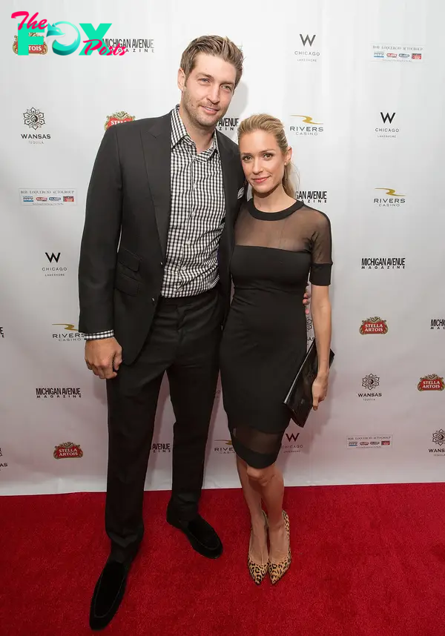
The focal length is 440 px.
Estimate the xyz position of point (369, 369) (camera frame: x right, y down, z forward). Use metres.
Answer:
(0.96, 0.34, 2.86)

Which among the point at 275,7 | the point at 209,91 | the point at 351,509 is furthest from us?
the point at 351,509

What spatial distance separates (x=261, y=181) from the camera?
1843mm

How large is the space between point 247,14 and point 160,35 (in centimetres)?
46

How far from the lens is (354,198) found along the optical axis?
2.56m

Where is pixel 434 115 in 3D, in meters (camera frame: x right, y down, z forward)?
(1.20, -1.15, 2.48)

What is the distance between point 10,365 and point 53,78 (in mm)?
1660

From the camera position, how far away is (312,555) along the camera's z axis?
2.33 metres

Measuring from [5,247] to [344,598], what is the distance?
2.56 meters

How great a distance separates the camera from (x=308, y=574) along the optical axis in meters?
2.21

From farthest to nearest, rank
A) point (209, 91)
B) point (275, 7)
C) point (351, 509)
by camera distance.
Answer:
point (351, 509) → point (275, 7) → point (209, 91)

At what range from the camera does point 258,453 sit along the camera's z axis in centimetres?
197

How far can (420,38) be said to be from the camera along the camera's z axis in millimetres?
2369

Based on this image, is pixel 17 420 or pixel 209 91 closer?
pixel 209 91

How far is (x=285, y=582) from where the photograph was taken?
85.3 inches

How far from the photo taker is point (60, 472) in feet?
9.57

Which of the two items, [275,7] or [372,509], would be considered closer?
[275,7]

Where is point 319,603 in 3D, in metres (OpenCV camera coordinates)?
(0.46, 1.35, 2.07)

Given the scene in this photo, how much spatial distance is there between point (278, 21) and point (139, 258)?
1.52m

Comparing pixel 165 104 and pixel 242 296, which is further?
pixel 165 104

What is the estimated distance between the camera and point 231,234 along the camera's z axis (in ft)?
6.48

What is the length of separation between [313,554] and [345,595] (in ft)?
0.87

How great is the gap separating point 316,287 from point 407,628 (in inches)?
62.5
